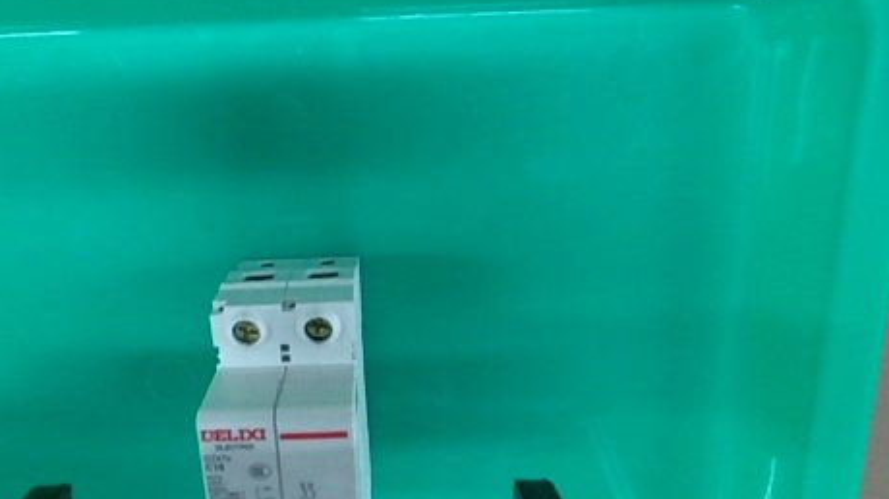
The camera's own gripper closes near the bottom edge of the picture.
[request] The breaker: lateral and vertical shift needed to align the TCP? Answer in a sentence.
[reply] Before approaching the breaker, the arm must first move 0.3 centimetres left and 1.5 centimetres up.
[request] What is the depth gap between the gripper fingertips and the breaker, along the approach direction only? Answer in a sentence.
[reply] In the gripper's forward direction, the gap from the tips to the breaker measures 0.6 centimetres.
[request] Is the green tray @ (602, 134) on the left or right of the gripper as seen in the photo? Answer in a sentence.
[reply] Relative to the gripper, the green tray is on the right.
[request] How far away does the green tray sit from the point where this was shot? Answer in a sentence.
[reply] From the viewpoint of this photo, the green tray is 20.8 centimetres away.
[request] how far is the green tray off the gripper line vertically in the hand cam
Answer in a sentence.
[reply] The up/down offset of the green tray from the tool axis, in the gripper frame, is 7.9 centimetres up.
